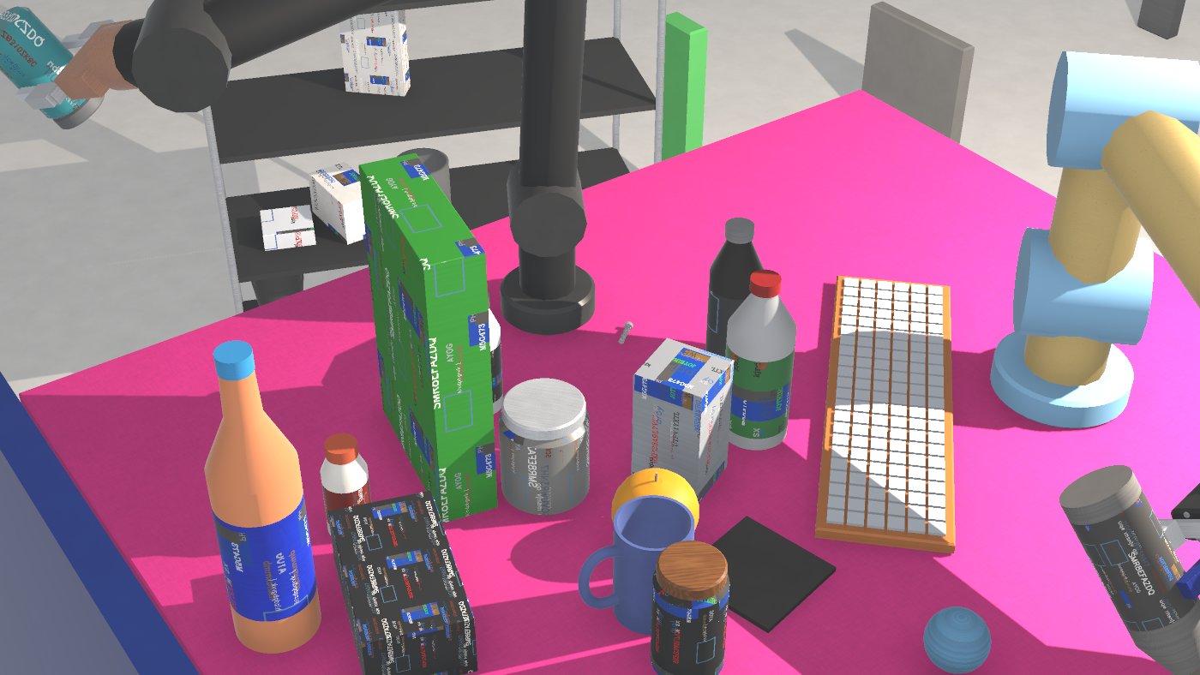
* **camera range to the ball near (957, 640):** 1.3 m
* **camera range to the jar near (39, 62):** 1.5 m
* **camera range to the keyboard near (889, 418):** 1.6 m
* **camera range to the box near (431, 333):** 1.4 m
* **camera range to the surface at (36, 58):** 1.5 m
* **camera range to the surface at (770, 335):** 1.5 m
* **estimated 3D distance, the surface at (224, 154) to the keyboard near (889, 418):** 1.1 m
